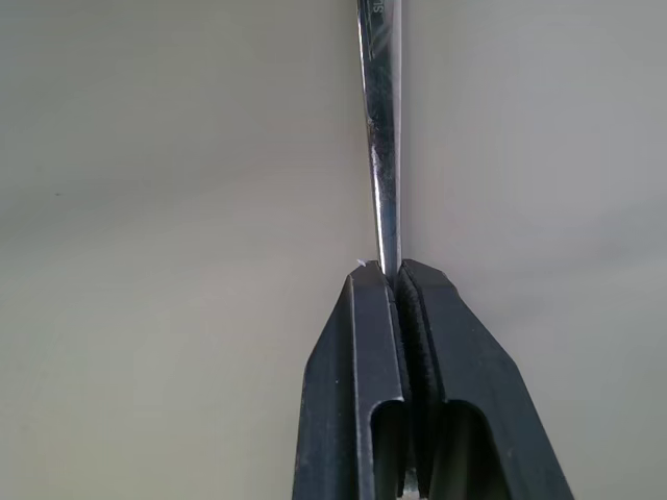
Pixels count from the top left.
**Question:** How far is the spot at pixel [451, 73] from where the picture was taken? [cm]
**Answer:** It's 9.7 cm away.

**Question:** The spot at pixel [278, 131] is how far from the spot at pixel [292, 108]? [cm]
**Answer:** That's roughly 0.6 cm.

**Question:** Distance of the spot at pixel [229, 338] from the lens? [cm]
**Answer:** It's about 10.4 cm away.

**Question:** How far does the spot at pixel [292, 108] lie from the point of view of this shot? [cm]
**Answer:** That's 10.0 cm.

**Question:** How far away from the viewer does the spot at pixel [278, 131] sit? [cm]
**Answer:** About 10.1 cm.

